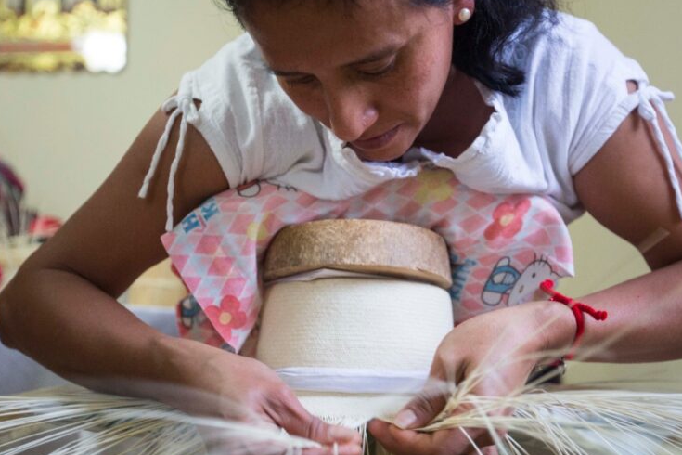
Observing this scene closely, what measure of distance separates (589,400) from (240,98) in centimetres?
44

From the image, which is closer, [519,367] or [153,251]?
[519,367]

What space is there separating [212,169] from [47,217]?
140 cm

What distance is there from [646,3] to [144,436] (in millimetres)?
1264

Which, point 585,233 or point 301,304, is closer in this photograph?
point 301,304

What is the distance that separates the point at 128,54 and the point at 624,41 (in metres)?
1.50

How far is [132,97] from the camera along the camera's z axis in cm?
247

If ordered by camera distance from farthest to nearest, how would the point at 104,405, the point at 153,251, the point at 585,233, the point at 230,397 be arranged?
the point at 585,233, the point at 153,251, the point at 104,405, the point at 230,397

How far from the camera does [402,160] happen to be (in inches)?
33.1

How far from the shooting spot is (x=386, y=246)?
76 centimetres

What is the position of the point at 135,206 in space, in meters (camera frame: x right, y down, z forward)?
(-0.22, -0.02, 0.86)

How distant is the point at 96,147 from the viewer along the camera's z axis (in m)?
2.50

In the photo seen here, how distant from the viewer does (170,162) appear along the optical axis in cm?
85

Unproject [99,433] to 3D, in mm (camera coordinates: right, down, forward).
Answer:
(-211, 179, 714)

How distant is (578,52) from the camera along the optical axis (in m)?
0.84

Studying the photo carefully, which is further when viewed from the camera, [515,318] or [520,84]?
[520,84]

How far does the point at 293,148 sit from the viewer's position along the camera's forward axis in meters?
0.84

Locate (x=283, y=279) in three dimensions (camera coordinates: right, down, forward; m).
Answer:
(-0.06, 0.05, 0.81)

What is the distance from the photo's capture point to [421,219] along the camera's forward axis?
33.1 inches

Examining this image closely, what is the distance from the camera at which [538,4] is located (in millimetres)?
862

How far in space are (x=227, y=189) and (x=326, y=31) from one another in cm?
27

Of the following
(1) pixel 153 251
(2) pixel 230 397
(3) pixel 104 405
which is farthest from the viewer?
(1) pixel 153 251

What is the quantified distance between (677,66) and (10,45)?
2038 millimetres
